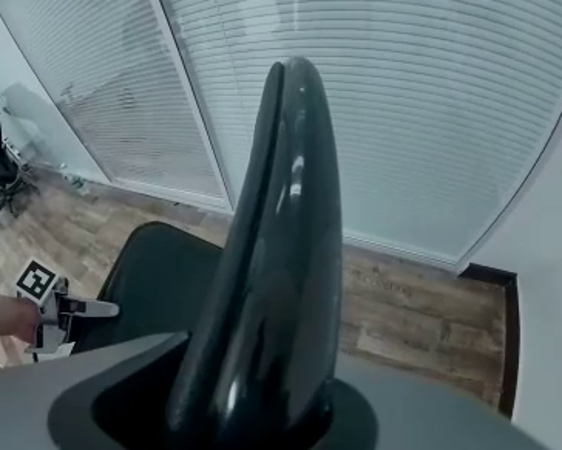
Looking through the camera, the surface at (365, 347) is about 81.3 cm away.
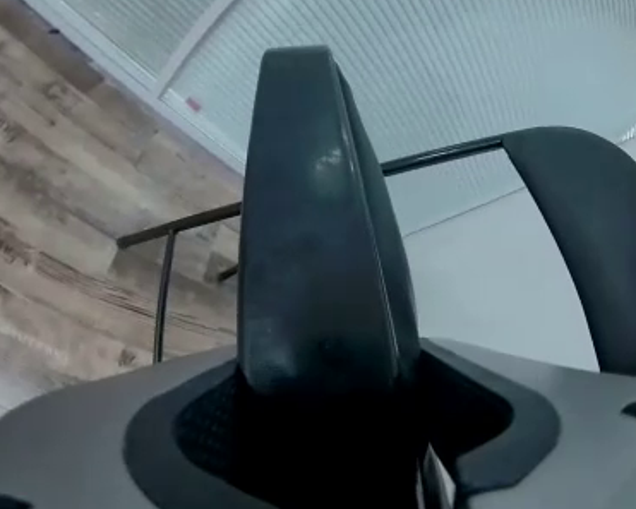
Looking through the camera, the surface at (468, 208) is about 99.2 cm away.
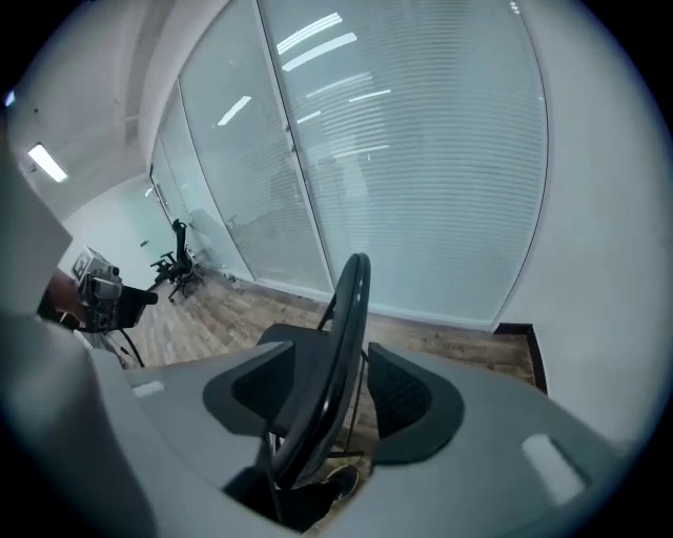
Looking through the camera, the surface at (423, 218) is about 63.7 cm away.
